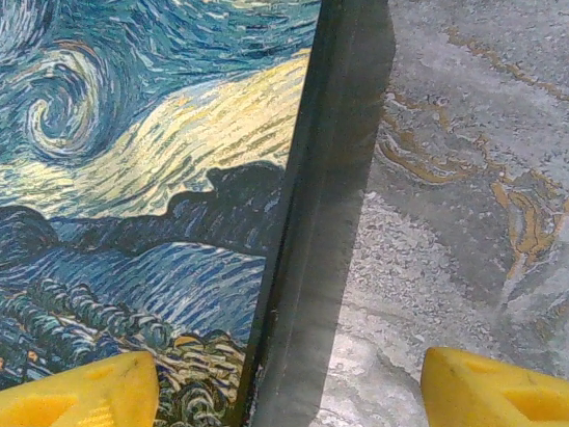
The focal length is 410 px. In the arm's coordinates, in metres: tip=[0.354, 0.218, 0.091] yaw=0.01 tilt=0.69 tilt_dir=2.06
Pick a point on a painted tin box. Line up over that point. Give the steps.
Painted tin box: pixel (109, 175)
Where the gripper would land: (355, 332)
Gap right in the picture ≈ -0.047 m
Gap up in the picture ≈ 0.048 m
Picture right, in the arm's axes = (cos(yaw), sin(yaw)) = (cos(0.01), sin(0.01)) = (1.000, 0.010)
Picture up, in the arm's axes = (-sin(yaw), cos(yaw)) = (-0.010, 1.000)
Move = gap right × picture right + gap up × picture up = -0.047 × (1.000, 0.010) + 0.048 × (-0.010, 1.000) = (-0.047, 0.048) m
Target = tip + move = (0.354, 0.218) + (-0.047, 0.048) = (0.307, 0.266) m
Distance to move = √((-0.047)² + 0.048²) = 0.067 m
Lined up before moving (within 0.02 m)? 0.067 ≥ 0.02, so no
